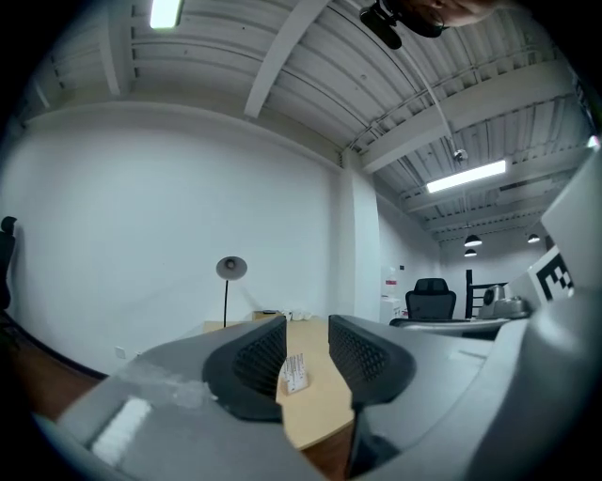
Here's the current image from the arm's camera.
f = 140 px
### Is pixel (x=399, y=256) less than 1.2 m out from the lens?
No

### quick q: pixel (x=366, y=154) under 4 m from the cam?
Yes

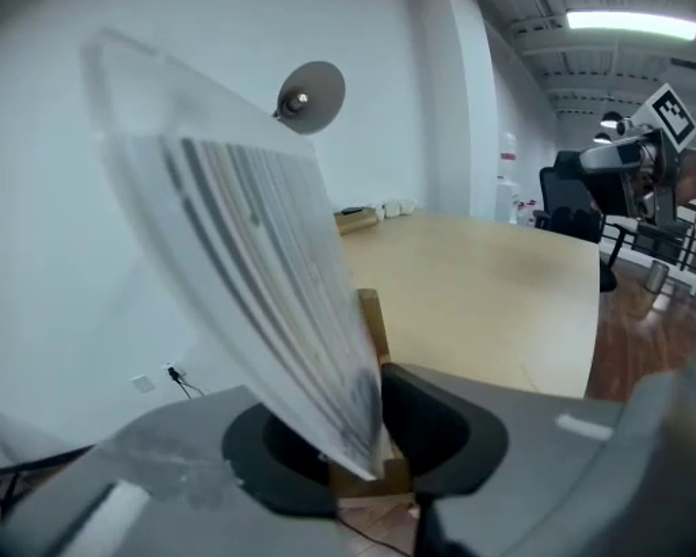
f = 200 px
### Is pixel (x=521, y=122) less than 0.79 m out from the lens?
No

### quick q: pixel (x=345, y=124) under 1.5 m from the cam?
Yes

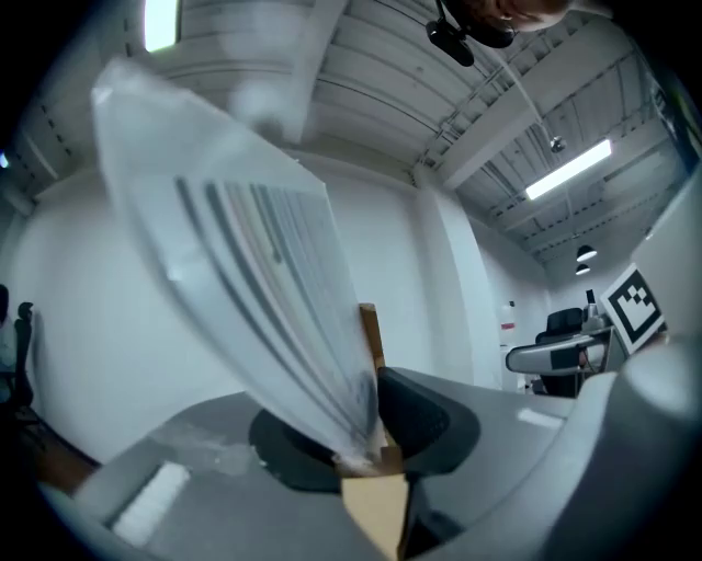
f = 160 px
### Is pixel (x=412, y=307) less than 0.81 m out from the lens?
No

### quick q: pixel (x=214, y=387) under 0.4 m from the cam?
No

